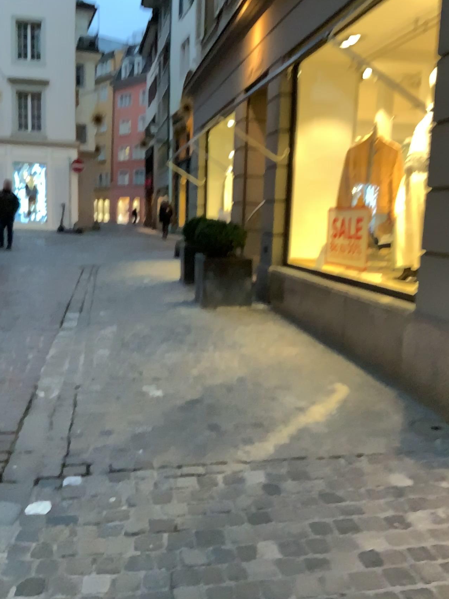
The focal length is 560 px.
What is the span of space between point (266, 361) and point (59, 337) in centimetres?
185

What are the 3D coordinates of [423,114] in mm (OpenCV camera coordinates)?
(1262, -1175, 3605)

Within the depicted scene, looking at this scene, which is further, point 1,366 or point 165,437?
point 1,366

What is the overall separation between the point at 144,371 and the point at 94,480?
5.47 feet

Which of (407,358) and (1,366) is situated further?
(1,366)

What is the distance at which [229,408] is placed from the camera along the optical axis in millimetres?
3489

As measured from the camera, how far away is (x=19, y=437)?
2973 millimetres

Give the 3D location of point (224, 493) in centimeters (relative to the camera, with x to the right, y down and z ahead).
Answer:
(0, 84, 245)

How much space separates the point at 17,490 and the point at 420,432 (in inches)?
83.8

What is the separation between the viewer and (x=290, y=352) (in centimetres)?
478

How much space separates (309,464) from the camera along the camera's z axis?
2.76 m

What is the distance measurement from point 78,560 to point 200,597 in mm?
458

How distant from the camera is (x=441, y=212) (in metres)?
3.46

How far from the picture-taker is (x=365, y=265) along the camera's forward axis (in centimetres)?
480

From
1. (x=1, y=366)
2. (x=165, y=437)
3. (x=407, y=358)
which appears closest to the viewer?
(x=165, y=437)

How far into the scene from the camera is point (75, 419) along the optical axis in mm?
3258

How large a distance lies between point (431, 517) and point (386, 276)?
2.45 meters

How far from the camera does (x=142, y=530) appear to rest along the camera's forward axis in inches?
85.0

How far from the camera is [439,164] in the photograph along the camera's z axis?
3456 millimetres

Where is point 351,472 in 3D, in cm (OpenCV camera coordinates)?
(60, 81, 268)

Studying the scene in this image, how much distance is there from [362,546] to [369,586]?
8.6 inches

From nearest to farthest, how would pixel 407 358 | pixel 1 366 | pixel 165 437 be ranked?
pixel 165 437, pixel 407 358, pixel 1 366
